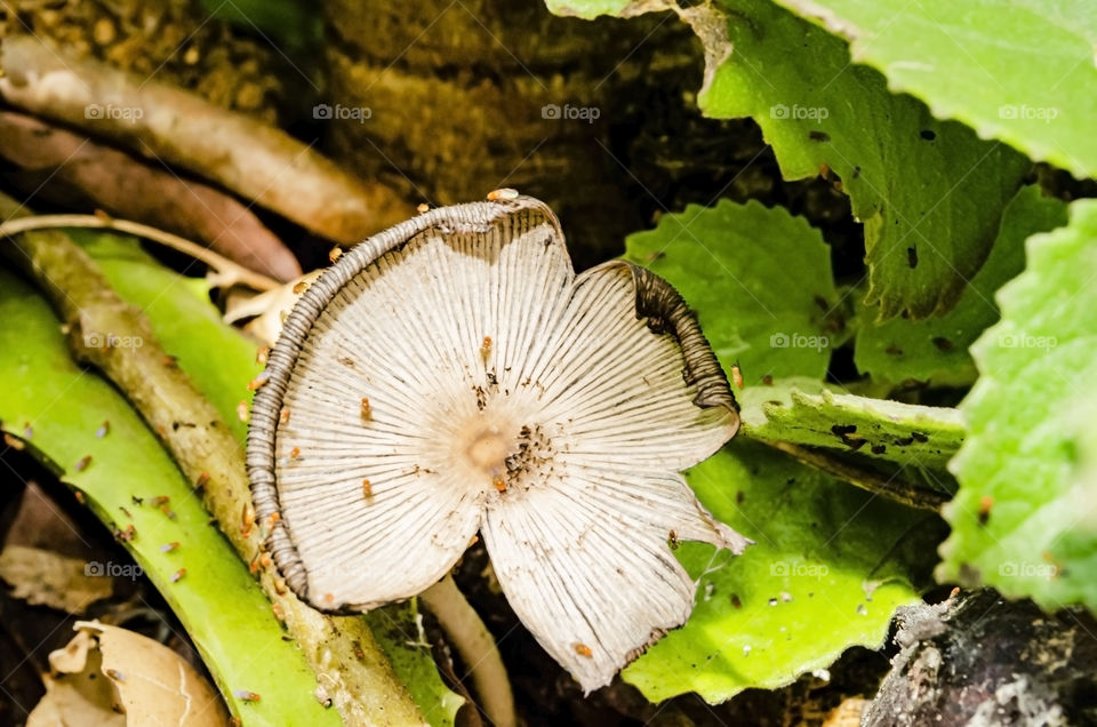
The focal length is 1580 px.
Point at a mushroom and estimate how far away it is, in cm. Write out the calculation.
Location: (494, 432)
Edges: (271, 353), (747, 542)
Size in the image = sqrt((747 - 271)**2 + (542 - 353)**2) = 512 px
Physical size ~ 6.1 cm
Depth = focal length * physical size / size in the image = 1580 * 6.1 / 512 = 18.8 cm
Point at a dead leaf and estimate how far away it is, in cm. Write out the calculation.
Location: (267, 308)
Edges: (226, 322), (322, 271)
Size in the image = sqrt((322 - 226)**2 + (322 - 271)**2) = 109 px
Physical size ~ 1.6 cm
Depth = focal length * physical size / size in the image = 1580 * 1.6 / 109 = 23.2 cm
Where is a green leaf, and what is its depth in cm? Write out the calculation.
Location: (781, 577)
Edges: (650, 698), (870, 495)
Size in the image = sqrt((870 - 650)**2 + (698 - 495)**2) = 299 px
Physical size ~ 3.9 cm
Depth = focal length * physical size / size in the image = 1580 * 3.9 / 299 = 20.6 cm
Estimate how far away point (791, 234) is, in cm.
22.2
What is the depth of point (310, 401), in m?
0.186
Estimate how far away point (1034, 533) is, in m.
0.156
